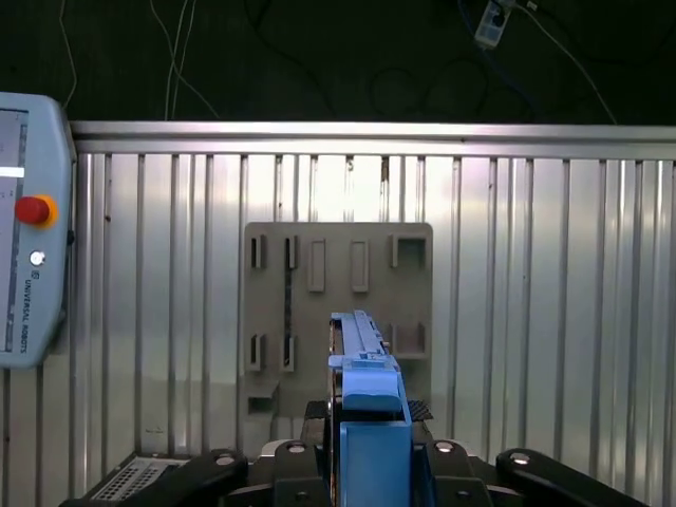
Operator: Find the distance between the ribbed aluminium table at (528, 318) and the camera. [inches]
Robot: 18.2
Operator: Depth estimate for point (53, 390), please. [inches]
Robot: 19.2
Operator: Let me know the depth of point (38, 202). [inches]
Robot: 16.7
Operator: Give me the depth of point (143, 222). [inches]
Robot: 19.0
Operator: Is point (468, 33) in excess of 30 inches from the lens?
Robot: yes
Operator: Which one is deeper in the image, point (617, 292) or point (386, 410)?
Robot: point (617, 292)
Operator: depth of point (346, 312)
[inches]
Robot: 18.1
